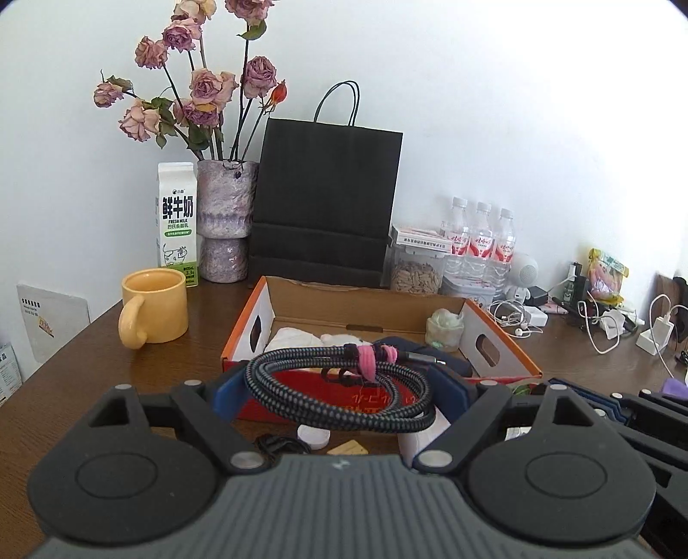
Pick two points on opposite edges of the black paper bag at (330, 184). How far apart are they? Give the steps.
Real size ≈ 24.9 cm
Endpoints: (258, 174), (394, 193)
Size in the image = sqrt((394 - 258)^2 + (193 - 174)^2) = 137 px
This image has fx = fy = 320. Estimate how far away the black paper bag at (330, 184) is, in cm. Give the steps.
Depth = focal length * real size / size in the image = 320 * 24.9 / 137 = 58.2 cm
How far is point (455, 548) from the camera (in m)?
0.04
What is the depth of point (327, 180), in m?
0.56
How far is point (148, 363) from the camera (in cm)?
33.7
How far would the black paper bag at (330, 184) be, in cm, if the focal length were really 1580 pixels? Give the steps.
Depth = focal length * real size / size in the image = 1580 * 24.9 / 137 = 287.2 cm
